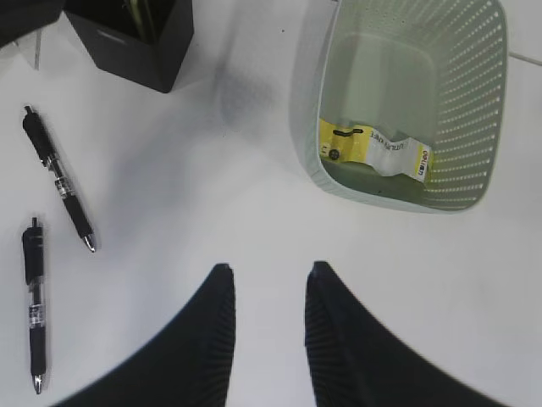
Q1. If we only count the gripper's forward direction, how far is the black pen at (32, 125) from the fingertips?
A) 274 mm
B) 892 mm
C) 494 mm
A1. A

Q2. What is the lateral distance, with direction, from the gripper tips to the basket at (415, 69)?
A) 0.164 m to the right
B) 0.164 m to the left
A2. A

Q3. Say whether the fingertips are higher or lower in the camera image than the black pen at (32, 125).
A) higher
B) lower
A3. B

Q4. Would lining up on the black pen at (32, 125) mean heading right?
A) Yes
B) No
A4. B

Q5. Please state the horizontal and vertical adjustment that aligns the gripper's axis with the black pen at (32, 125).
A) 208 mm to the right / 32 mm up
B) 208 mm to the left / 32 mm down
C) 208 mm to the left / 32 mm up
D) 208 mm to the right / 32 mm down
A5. B

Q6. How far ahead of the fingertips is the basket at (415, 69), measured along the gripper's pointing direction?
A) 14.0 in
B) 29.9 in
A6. A

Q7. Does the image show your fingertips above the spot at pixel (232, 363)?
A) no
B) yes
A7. B

